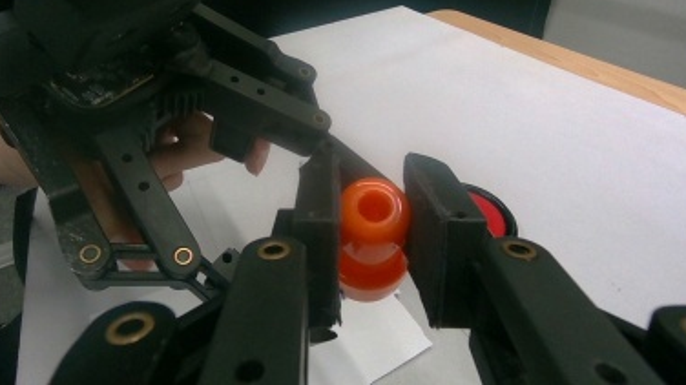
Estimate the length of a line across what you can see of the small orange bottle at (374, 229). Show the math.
Real size ~ 3.0 cm
Opposite edges: (373, 300), (376, 180)
Size in pixels = sqrt((376 - 373)**2 + (300 - 180)**2) = 120 px
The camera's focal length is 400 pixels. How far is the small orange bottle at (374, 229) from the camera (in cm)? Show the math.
Distance from the camera = focal length * real size / size in pixels = 400 * 3.0 / 120 = 10.0 cm
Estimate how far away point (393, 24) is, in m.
0.55
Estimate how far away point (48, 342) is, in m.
0.20
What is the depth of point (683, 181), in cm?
27.5
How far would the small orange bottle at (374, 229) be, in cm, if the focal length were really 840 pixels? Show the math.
Distance from the camera = focal length * real size / size in pixels = 840 * 3.0 / 120 = 21.0 cm
